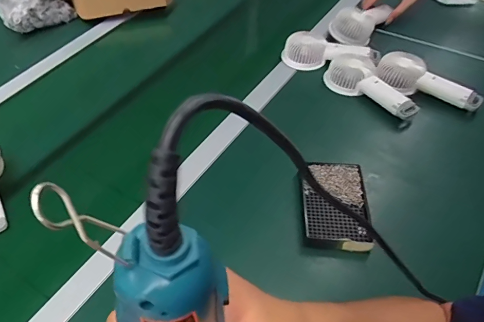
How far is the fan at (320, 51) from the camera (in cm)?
76.8
